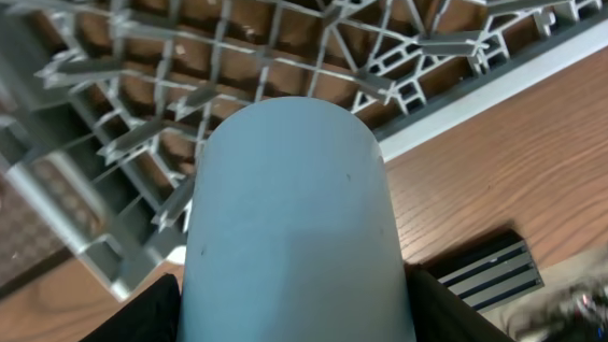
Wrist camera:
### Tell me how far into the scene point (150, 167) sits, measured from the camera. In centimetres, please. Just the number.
29.5

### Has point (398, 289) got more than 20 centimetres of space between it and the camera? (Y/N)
N

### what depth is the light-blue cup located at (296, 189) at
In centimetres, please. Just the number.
8.7

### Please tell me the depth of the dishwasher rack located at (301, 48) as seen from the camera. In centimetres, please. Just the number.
27.2

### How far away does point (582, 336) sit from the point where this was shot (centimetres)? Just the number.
147.3

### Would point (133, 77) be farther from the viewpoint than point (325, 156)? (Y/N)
Y

